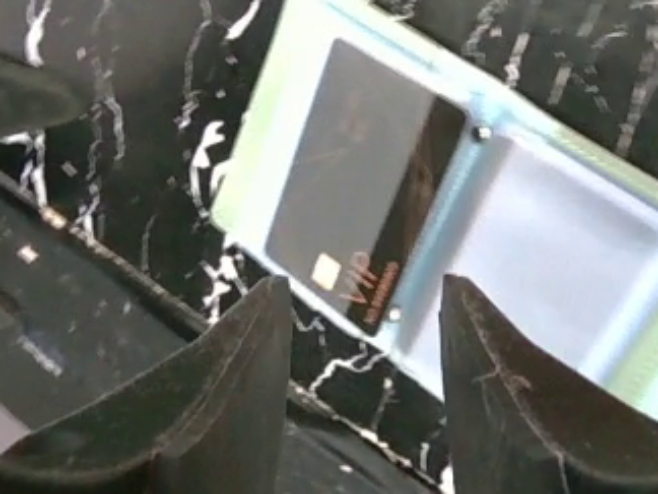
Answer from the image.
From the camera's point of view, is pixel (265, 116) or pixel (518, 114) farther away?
Pixel (265, 116).

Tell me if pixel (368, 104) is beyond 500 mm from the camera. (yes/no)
No.

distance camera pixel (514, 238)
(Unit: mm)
229 mm.

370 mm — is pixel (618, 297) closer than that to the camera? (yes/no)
Yes.

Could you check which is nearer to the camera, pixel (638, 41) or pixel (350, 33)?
Pixel (638, 41).

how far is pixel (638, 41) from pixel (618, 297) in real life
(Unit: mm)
70 mm.

